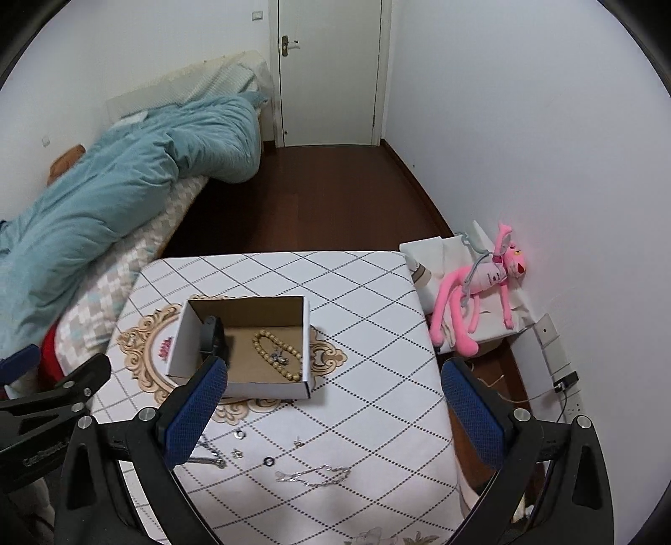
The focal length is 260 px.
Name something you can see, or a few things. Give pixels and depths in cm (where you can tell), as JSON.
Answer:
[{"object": "pink plush toy", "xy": [478, 289], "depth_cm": 73.2}, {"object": "white door", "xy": [331, 71], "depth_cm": 153.4}, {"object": "open cardboard box", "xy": [176, 340], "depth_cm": 28.9}, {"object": "beaded bracelet", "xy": [274, 356]}, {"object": "thin silver chain", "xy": [314, 476]}, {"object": "patterned table", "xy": [369, 319], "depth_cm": 40.3}]

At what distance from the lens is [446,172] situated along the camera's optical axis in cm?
110.3

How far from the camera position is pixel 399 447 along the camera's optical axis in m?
0.274

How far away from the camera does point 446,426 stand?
287 millimetres

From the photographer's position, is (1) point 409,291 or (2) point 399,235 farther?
(2) point 399,235

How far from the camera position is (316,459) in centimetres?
26.5

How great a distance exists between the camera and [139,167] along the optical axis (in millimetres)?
470

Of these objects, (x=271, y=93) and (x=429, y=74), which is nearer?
(x=429, y=74)

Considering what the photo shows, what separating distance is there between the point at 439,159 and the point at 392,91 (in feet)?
3.193

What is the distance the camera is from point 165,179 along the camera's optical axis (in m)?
0.553

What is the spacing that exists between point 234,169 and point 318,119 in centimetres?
131.8

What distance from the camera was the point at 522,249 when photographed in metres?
0.662

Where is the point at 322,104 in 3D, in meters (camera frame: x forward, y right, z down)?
(1.764, -0.092, -1.494)

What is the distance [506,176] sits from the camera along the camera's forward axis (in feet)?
2.223

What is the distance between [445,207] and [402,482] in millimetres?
1230

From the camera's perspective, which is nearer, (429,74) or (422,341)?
(422,341)

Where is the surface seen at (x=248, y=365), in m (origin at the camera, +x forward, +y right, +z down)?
(0.344, -0.121, 0.115)

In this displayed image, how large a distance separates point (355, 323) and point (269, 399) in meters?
0.173
